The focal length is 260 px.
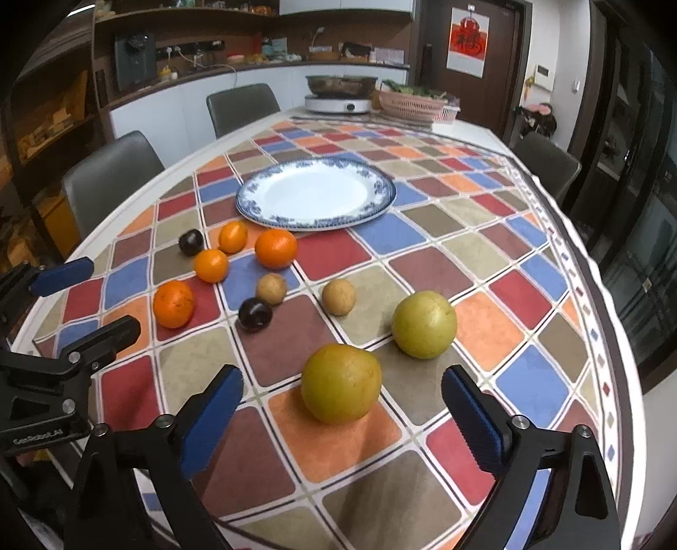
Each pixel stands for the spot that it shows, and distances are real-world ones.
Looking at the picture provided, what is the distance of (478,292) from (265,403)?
0.700ft

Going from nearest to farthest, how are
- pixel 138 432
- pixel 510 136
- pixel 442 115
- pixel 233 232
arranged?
pixel 138 432 < pixel 233 232 < pixel 442 115 < pixel 510 136

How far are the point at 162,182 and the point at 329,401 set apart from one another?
0.528m

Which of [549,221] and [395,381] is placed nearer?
[395,381]

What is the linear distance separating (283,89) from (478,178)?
5.793 ft

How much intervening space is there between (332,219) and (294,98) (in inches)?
79.86

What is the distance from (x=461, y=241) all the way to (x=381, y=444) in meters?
0.241

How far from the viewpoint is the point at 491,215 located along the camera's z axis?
0.335 metres

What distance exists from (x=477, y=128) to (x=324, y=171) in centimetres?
94.2

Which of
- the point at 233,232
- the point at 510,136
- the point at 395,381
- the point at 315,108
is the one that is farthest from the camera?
the point at 510,136

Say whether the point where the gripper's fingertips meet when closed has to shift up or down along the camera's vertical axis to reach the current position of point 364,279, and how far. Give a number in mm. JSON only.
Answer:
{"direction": "up", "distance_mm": 47}

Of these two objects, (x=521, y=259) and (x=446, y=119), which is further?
(x=446, y=119)

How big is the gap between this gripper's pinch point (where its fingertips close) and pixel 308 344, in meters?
0.068

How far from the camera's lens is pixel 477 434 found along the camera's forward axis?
73 mm

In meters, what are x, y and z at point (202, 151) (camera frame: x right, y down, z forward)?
(-0.347, -0.349, 0.513)

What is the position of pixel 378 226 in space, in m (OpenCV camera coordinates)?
(0.042, -0.074, 0.292)

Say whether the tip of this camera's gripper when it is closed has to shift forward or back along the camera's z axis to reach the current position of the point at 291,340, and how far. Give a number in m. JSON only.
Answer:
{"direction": "forward", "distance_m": 0.064}

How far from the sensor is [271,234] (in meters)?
0.225

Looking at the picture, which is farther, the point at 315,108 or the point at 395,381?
the point at 315,108

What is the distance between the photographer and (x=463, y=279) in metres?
0.242

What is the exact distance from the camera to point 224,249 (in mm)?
247

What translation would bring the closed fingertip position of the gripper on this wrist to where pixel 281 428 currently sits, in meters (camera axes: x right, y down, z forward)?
(-0.040, 0.052, 0.019)

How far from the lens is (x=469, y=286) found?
0.777 ft

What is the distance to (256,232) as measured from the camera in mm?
279

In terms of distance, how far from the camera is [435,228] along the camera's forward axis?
29.7cm

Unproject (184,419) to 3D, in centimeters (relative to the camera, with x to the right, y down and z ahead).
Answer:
(-5.1, 4.1, 6.6)

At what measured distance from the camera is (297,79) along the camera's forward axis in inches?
59.56
